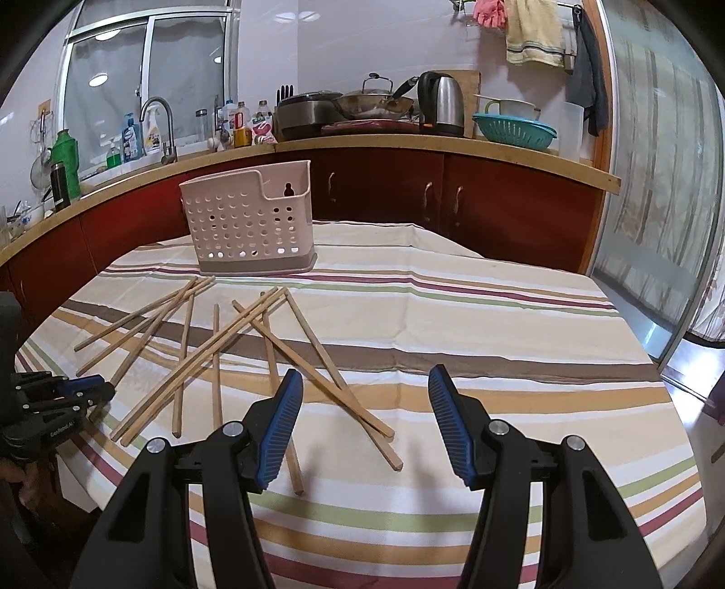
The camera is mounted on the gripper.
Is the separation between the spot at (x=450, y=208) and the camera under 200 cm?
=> Yes
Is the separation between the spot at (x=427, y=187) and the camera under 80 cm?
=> Yes
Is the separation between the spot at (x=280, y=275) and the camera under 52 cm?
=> Yes
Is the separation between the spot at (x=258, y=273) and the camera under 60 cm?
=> Yes
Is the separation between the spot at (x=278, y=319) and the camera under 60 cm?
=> Yes
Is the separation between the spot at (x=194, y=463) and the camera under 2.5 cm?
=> No
